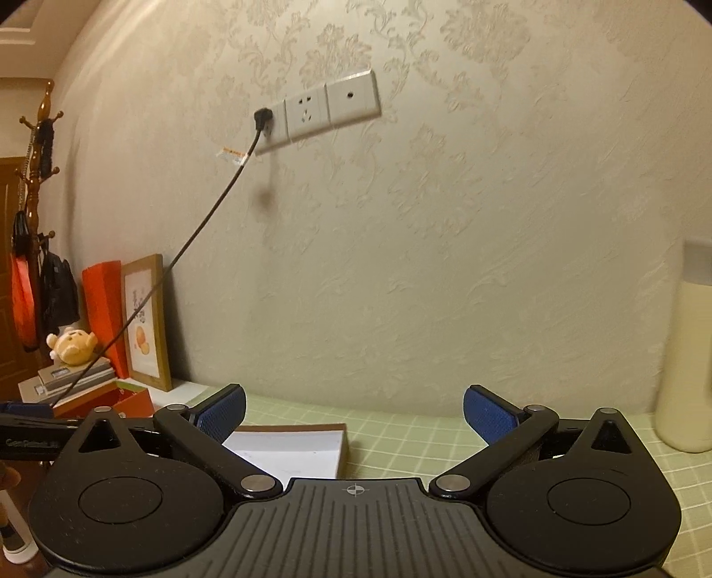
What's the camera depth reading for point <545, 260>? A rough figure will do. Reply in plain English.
Roughly 41 centimeters from the viewpoint.
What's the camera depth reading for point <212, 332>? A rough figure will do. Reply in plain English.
Roughly 72 centimeters from the viewpoint.
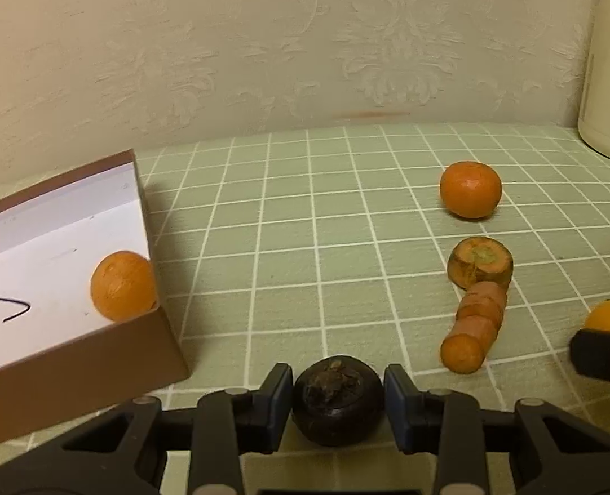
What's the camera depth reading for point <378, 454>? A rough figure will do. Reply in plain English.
Roughly 15 centimeters from the viewpoint.
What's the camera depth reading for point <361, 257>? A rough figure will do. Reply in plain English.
Roughly 25 centimeters from the viewpoint.
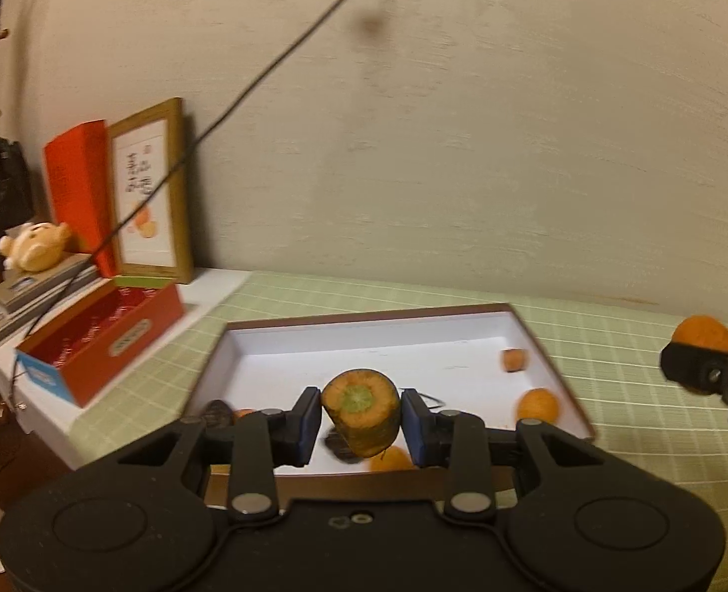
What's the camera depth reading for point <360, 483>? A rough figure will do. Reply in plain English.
Roughly 23 centimeters from the viewpoint.
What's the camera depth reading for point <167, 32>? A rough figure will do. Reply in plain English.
Roughly 51 centimeters from the viewpoint.
